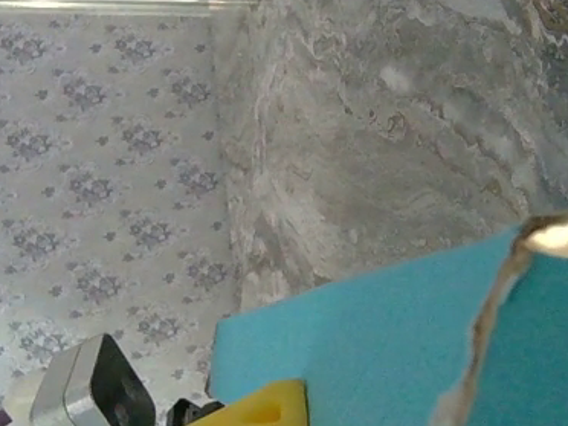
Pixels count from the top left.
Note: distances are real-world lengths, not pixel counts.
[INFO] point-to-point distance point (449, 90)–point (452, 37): 2.5 centimetres
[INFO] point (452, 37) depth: 26.9 centimetres
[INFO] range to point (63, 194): 71.1 centimetres
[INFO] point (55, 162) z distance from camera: 71.1 centimetres
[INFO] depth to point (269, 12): 51.7 centimetres
